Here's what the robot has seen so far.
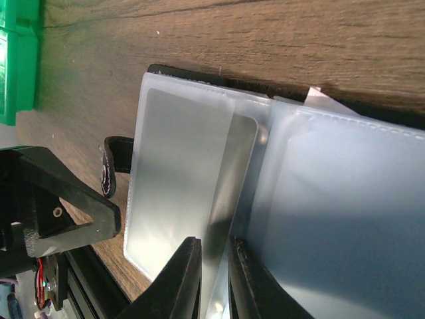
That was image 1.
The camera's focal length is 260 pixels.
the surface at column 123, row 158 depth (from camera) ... 14.0 cm
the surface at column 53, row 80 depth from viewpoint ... 28.0 cm
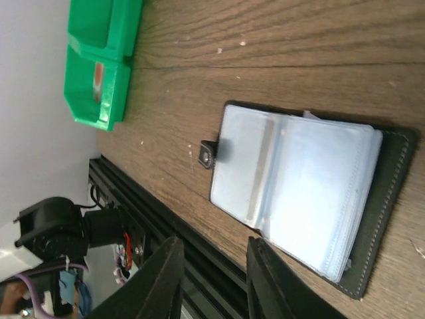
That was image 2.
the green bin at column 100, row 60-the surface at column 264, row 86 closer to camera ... the surface at column 264, row 86
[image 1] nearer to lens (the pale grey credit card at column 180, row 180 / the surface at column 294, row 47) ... the surface at column 294, row 47
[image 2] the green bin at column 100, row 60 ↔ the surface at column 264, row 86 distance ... 30.4 cm
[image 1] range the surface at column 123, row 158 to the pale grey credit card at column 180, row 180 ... 5.2 cm
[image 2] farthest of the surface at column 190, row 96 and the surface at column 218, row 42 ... the surface at column 190, row 96
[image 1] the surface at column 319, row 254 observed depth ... 6.7 cm
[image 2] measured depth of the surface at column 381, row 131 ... 14.4 cm
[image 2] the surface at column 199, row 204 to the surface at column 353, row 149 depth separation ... 14.4 cm
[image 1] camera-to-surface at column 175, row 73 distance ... 12.2 cm
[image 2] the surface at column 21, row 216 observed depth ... 37.6 cm
